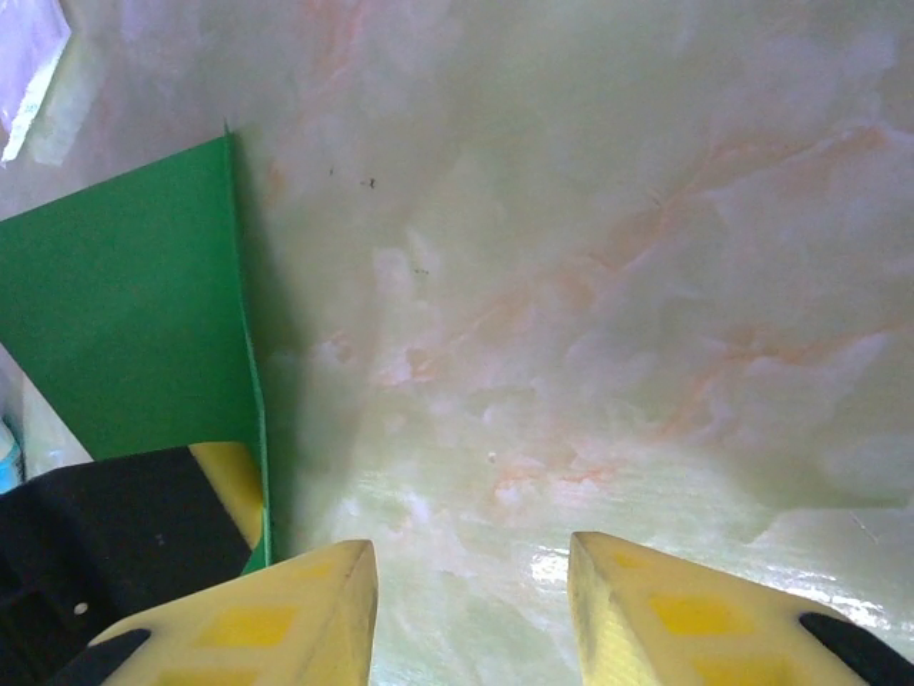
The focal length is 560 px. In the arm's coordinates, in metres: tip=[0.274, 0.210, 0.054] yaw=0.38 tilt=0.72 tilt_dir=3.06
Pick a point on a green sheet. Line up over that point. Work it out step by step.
Green sheet: at (124, 322)
Going straight down, the gripper lands at: (585, 482)
Gap right in the image ≈ -0.142 m
Gap up in the image ≈ 0.034 m
Image right, in the arm's axes = (cos(yaw), sin(yaw)) = (cos(0.38), sin(0.38)) = (0.929, 0.371)
Image up, in the arm's axes = (-sin(yaw), cos(yaw)) = (-0.371, 0.929)
Move = gap right × image right + gap up × image up = -0.142 × (0.929, 0.371) + 0.034 × (-0.371, 0.929) = (-0.145, -0.021) m
New position = tip + move = (0.274, 0.210) + (-0.145, -0.021) = (0.129, 0.189) m
Distance to move = √((-0.145)² + (-0.021)²) = 0.147 m
Lined up to begin with (within 0.02 m)? 0.147 ≥ 0.02, so no
